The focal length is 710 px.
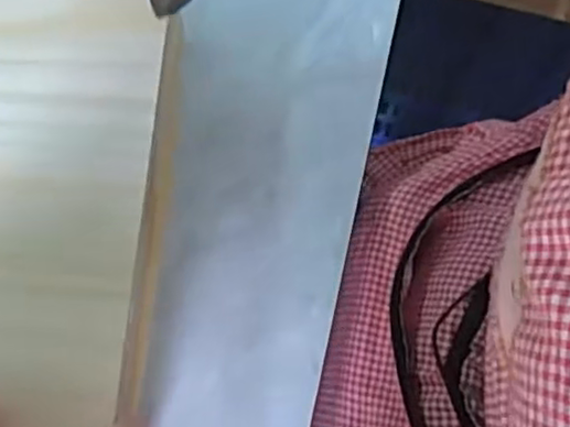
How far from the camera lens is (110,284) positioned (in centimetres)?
29.6

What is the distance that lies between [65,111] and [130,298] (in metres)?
0.09

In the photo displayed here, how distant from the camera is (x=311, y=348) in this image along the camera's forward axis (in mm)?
354

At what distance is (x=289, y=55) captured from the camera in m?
0.42

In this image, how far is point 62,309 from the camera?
0.952ft

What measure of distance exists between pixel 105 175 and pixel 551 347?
0.21 m

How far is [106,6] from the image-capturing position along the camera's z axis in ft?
1.15

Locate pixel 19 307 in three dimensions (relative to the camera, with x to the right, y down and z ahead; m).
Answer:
(-0.109, 0.039, 0.288)

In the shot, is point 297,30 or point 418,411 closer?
point 418,411

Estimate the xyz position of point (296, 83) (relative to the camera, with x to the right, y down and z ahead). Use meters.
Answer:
(0.006, -0.075, 0.412)

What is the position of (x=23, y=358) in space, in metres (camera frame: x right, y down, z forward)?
(-0.105, 0.058, 0.281)

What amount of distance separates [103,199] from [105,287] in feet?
0.13

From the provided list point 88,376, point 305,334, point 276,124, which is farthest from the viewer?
point 276,124

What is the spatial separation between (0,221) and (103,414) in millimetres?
95

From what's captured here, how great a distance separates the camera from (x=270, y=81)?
0.41 metres

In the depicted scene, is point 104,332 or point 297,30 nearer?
point 104,332

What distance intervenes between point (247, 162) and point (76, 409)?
168 millimetres

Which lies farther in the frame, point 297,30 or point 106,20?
point 297,30

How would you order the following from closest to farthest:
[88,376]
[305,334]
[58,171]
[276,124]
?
[88,376], [58,171], [305,334], [276,124]

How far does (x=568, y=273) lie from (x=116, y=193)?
0.20 m

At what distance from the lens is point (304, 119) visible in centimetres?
40.4

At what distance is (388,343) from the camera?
379 millimetres

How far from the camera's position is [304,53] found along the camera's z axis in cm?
42.0
